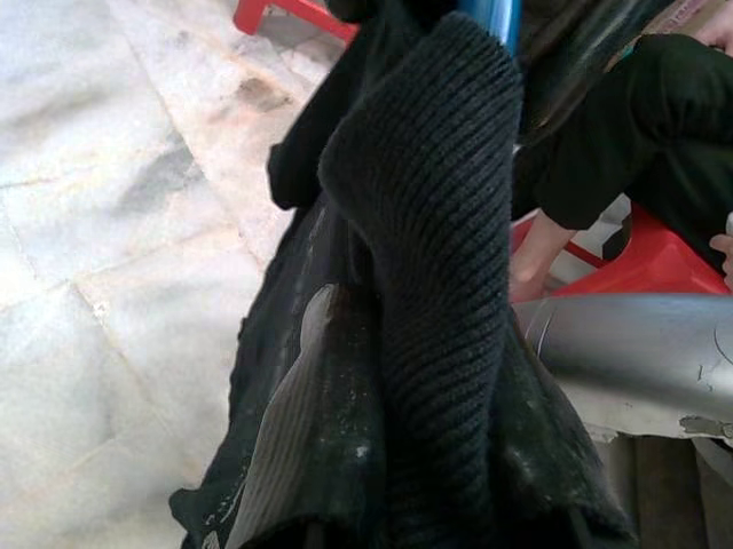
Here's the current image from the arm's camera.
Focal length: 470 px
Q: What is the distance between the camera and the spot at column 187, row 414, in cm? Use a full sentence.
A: The depth of the spot at column 187, row 414 is 70.8 cm.
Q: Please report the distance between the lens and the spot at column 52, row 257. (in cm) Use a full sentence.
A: The spot at column 52, row 257 appears at a camera distance of 71.4 cm.
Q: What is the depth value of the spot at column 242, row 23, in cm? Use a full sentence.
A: Looking through the camera, the spot at column 242, row 23 is about 107.2 cm away.
